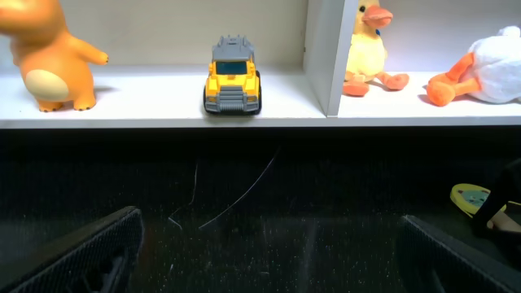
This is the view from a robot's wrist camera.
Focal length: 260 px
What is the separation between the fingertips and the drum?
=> around 12.7 inches
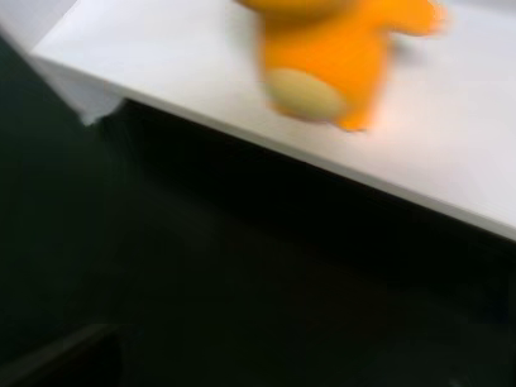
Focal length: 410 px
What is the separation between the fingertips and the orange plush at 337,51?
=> around 5.5 inches
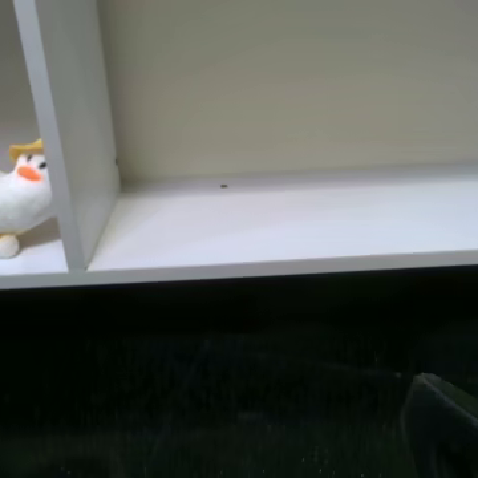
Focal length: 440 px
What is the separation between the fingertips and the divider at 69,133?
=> around 9.3 inches
